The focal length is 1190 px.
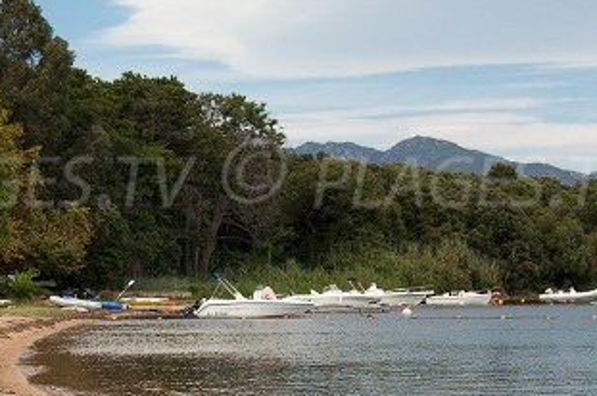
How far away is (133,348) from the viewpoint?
4789cm

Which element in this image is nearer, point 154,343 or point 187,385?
point 187,385

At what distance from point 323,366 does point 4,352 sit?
10747mm

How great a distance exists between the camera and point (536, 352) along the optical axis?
1972 inches

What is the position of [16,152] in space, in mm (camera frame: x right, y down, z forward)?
(-18698, -2983, 79343)

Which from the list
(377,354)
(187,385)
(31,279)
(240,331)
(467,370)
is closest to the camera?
(187,385)

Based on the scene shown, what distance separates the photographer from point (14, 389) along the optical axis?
26.8 metres

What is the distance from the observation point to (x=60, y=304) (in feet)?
259

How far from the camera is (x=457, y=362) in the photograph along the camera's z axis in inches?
1725

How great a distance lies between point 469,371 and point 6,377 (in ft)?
51.7

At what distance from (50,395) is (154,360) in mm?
13839

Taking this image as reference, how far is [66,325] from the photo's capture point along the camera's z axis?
6446 cm

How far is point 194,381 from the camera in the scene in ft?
110

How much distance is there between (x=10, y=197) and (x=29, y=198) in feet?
26.1

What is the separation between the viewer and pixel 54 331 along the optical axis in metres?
58.6

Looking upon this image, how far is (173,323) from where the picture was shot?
243 ft

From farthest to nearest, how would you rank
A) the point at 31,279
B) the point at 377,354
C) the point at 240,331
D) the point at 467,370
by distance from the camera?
the point at 31,279 → the point at 240,331 → the point at 377,354 → the point at 467,370

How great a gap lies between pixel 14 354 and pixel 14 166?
38.1 metres

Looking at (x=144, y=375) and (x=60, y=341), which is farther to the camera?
(x=60, y=341)

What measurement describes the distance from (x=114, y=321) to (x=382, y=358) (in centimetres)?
3082

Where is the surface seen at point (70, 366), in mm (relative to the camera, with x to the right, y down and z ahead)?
(-7198, 5296, 37621)

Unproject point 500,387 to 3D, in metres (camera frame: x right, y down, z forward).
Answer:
(5.61, 5.27, 33.13)

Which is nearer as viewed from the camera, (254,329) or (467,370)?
(467,370)
